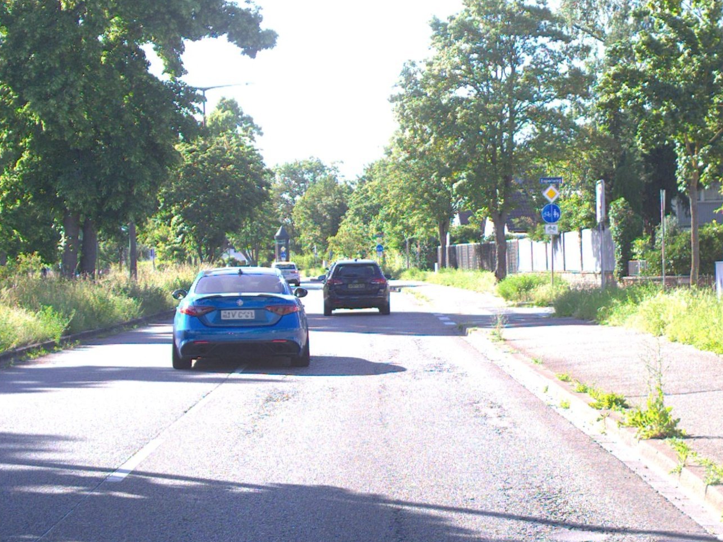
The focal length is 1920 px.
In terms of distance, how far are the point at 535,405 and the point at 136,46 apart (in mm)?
32412

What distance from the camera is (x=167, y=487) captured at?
12815mm

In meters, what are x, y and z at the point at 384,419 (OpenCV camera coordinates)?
(0.22, 1.39, 18.04)

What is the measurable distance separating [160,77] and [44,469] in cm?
3691

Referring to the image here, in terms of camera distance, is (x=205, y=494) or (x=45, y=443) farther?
(x=45, y=443)

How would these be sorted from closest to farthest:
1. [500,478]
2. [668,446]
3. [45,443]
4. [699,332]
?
[500,478]
[668,446]
[45,443]
[699,332]

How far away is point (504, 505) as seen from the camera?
1189 centimetres

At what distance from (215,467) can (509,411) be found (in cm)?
586

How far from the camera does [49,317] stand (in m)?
34.4

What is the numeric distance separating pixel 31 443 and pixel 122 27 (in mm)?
32410

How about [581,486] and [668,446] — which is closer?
[581,486]

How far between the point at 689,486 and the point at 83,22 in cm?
3667

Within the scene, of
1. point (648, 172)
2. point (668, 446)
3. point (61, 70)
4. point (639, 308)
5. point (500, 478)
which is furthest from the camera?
point (648, 172)

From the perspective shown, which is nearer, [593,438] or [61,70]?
[593,438]

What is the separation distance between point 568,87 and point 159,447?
5942 centimetres

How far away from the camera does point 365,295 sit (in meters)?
49.7

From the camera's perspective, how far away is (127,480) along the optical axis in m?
13.1

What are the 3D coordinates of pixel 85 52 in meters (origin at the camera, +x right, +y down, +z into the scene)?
(-6.93, -5.46, 48.30)

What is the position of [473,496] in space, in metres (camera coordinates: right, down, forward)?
(0.72, 1.43, 12.24)

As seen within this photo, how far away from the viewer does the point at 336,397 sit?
21.0m

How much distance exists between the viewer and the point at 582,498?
12.2 metres

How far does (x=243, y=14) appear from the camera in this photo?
51.1m

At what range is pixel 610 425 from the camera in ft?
56.2
